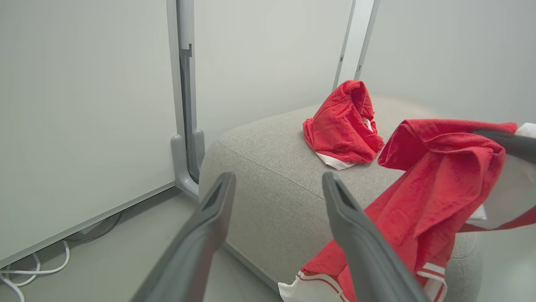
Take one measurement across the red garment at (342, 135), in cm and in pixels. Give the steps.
Actual size ≈ 13.0 cm
Endpoints: (330, 94), (351, 162)
Apparent size = √((351 - 330)² + (162 - 94)²) = 71 px
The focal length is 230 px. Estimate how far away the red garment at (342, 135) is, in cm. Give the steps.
Distance = focal length · actual size / apparent size = 230 · 13.0 / 71 = 42.1 cm
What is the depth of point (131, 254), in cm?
60.2
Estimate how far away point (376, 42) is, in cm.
128.1
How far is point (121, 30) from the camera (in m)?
0.494
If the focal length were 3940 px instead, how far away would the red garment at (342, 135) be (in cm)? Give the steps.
Distance = focal length · actual size / apparent size = 3940 · 13.0 / 71 = 721.4 cm
